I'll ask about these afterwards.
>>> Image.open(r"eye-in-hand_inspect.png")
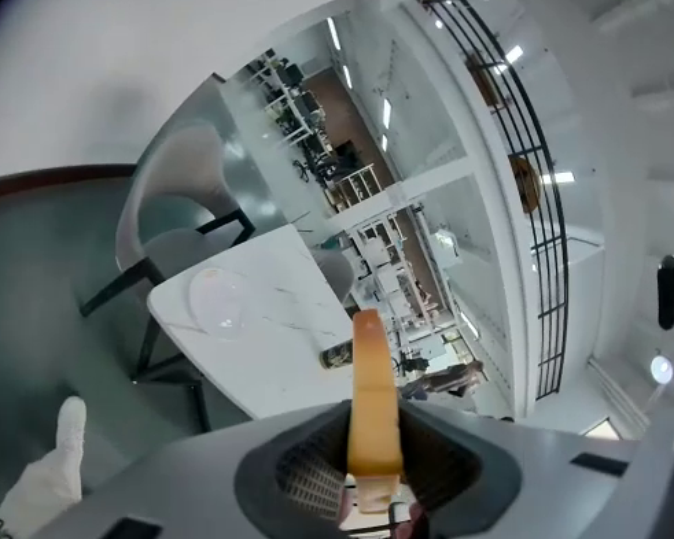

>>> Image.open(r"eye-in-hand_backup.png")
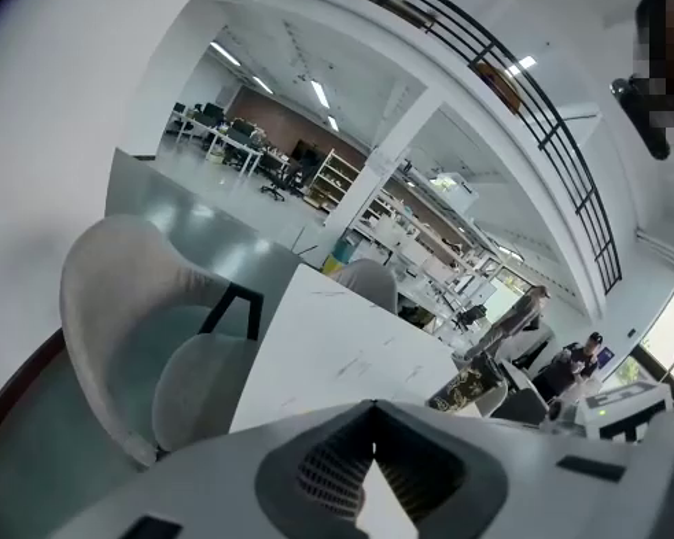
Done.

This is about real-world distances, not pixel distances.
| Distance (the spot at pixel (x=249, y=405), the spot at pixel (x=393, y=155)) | 2.304 meters |
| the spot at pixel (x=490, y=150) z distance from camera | 1.807 meters |
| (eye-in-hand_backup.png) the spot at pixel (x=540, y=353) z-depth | 2.801 meters |
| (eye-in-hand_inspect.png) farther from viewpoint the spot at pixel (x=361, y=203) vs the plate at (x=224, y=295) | the spot at pixel (x=361, y=203) |
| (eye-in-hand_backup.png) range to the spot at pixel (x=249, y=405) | 0.237 meters |
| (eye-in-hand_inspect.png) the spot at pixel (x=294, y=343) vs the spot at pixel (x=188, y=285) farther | the spot at pixel (x=294, y=343) |
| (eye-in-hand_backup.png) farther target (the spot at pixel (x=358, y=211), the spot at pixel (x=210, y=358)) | the spot at pixel (x=358, y=211) |
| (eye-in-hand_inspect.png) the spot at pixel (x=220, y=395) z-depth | 0.908 meters |
